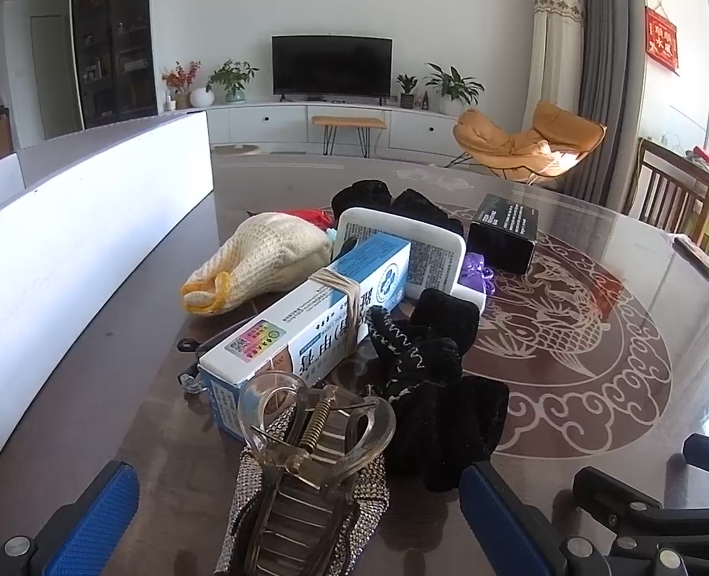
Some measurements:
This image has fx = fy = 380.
3D distance between pixel (573, 157) and pixel (4, 352): 2.44 metres
3D distance between pixel (536, 386) and pixel (493, 156): 1.93 metres
3D distance between pixel (328, 85) and pixel (478, 144): 1.35 metres
distance camera to pixel (493, 156): 1.85 metres
pixel (4, 352) camera range: 0.13 metres
